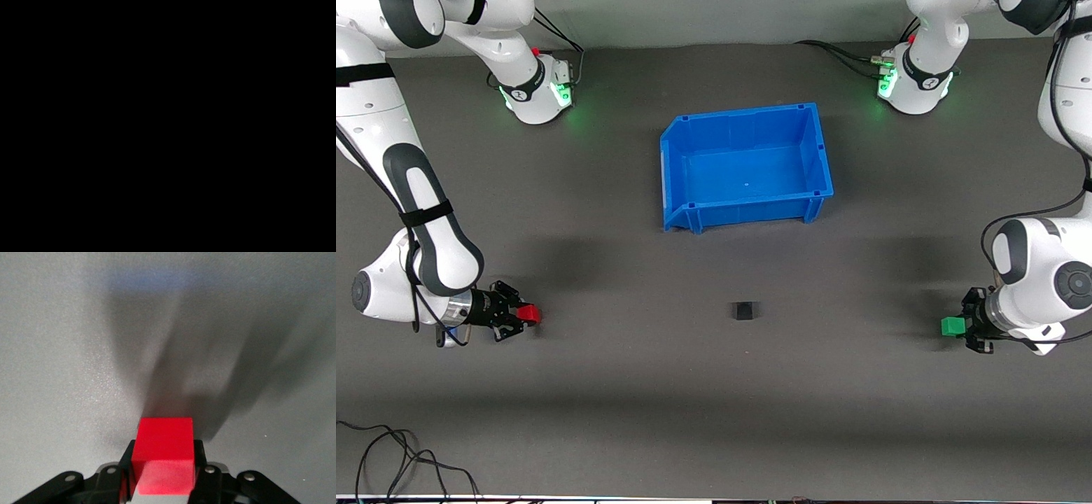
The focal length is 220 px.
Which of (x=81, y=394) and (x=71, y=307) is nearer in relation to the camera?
(x=71, y=307)

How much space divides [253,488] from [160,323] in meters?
0.09

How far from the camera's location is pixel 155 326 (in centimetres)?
11.9

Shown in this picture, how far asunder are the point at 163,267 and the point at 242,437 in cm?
12.1

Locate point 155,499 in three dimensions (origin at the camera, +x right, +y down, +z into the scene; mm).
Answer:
(-11, 109, 199)

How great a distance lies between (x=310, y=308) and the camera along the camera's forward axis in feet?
0.36

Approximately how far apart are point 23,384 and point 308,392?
17.8 cm

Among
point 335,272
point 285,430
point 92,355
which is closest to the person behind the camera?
point 335,272

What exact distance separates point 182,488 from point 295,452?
0.09 meters

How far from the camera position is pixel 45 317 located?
12.0 cm

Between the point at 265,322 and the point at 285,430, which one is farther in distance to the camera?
the point at 285,430

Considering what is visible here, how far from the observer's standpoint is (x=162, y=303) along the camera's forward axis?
0.371ft

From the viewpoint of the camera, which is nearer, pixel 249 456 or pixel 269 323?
pixel 269 323

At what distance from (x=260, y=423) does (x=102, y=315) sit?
120mm

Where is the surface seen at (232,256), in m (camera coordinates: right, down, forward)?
(0.029, -0.055, 0.100)

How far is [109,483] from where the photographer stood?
10.5 cm

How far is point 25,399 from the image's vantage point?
150 mm

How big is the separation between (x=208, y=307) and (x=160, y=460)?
8.5 cm

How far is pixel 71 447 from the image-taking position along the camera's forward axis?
0.17 meters

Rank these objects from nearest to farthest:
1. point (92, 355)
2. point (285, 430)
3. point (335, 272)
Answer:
point (335, 272) < point (92, 355) < point (285, 430)

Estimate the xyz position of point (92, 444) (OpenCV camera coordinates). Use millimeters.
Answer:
(-56, 50, 169)

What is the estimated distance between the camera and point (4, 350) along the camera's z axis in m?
0.13

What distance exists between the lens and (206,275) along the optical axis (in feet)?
0.34
